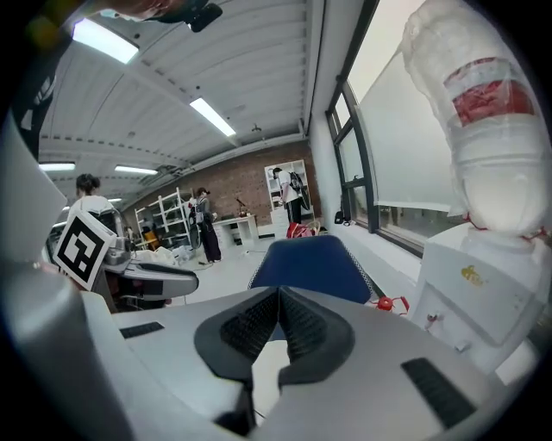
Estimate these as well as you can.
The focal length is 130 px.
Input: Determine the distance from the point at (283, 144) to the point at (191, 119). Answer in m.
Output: Estimated: 2.31 metres.
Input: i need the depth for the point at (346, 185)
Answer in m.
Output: I'd say 2.18 metres.
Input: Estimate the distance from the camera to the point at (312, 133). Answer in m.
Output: Approximately 2.61 metres.
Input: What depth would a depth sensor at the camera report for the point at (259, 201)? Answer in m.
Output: The camera is 3.61 metres from the point at (259, 201).
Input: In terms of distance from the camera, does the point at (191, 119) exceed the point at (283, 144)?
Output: no
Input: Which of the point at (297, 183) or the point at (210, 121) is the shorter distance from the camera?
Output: The point at (210, 121) is closer to the camera.
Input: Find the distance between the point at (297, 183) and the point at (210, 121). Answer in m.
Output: About 1.93 metres, straight-line.
